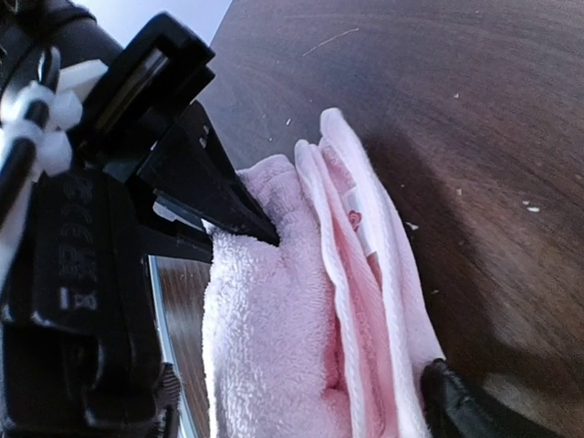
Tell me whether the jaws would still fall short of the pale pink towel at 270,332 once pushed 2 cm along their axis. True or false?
False
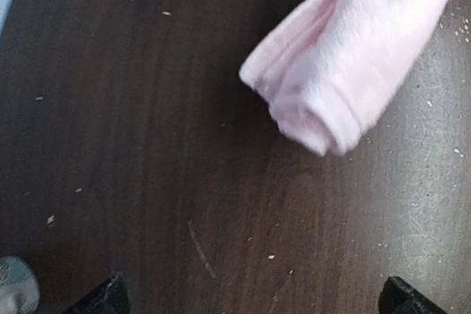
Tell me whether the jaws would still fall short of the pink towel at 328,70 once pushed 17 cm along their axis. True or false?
False
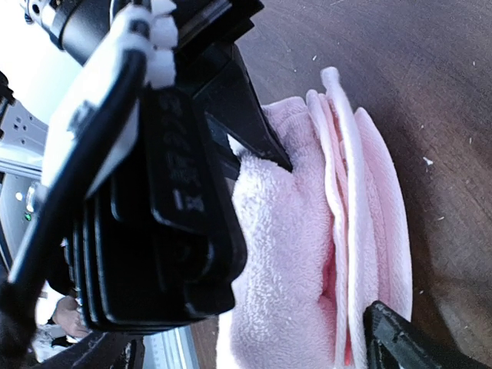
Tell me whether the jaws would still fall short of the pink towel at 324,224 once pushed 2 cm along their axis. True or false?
True
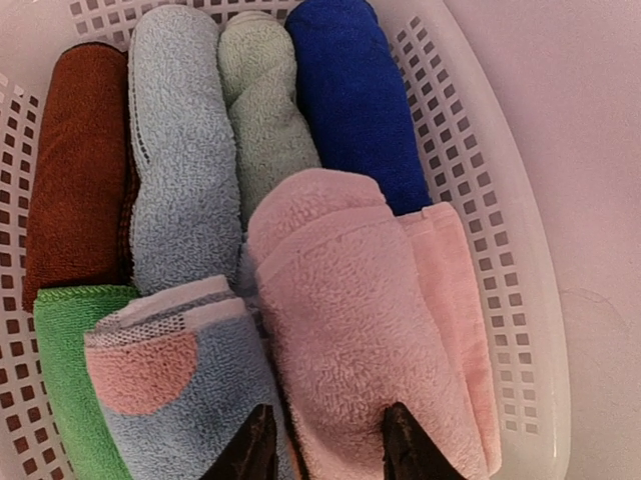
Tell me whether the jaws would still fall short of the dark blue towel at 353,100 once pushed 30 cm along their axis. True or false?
False
